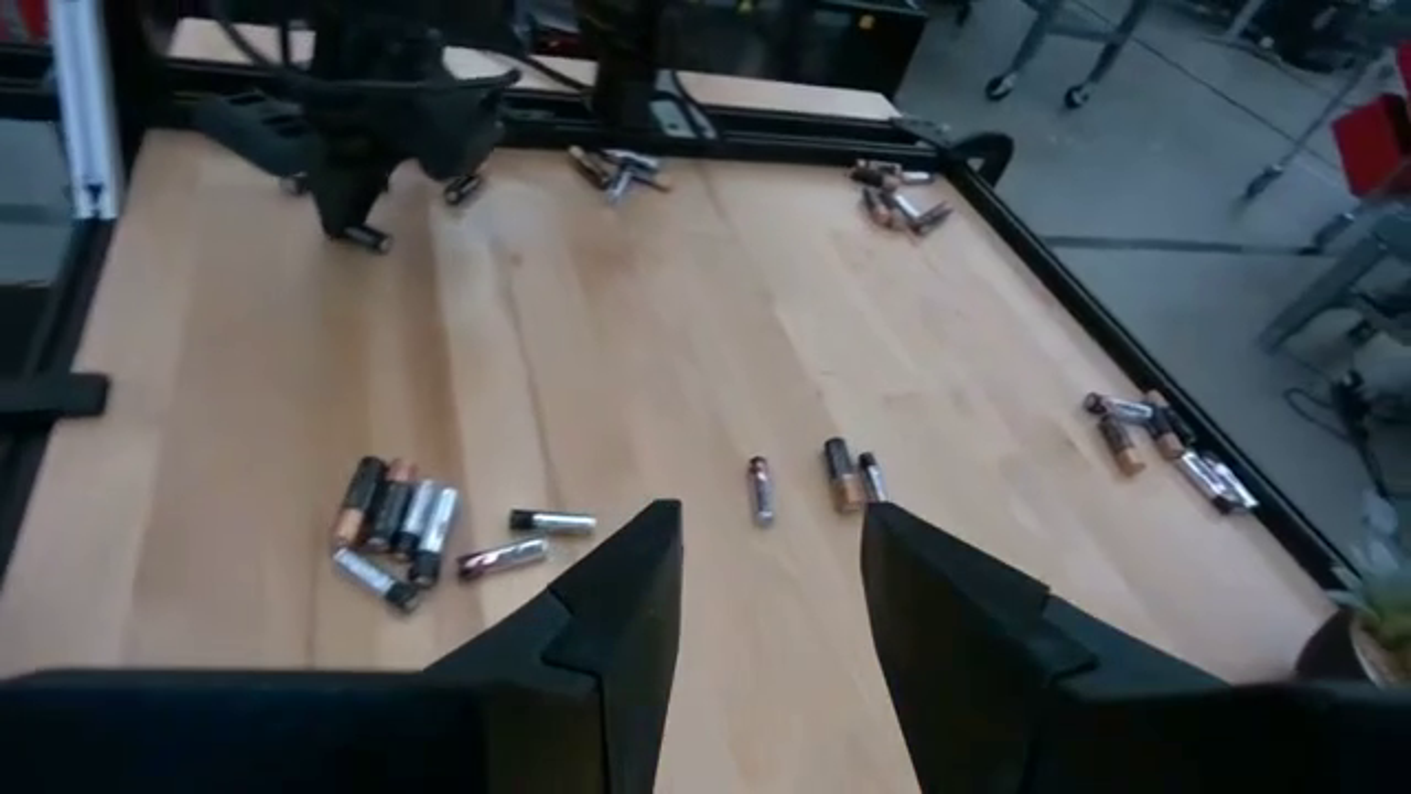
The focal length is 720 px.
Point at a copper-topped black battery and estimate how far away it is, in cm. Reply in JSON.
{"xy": [400, 486], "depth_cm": 35.1}
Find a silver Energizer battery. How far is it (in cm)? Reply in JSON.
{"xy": [393, 592], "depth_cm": 31.8}
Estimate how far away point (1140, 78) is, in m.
4.380
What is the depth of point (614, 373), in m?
0.456
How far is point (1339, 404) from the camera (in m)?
2.324
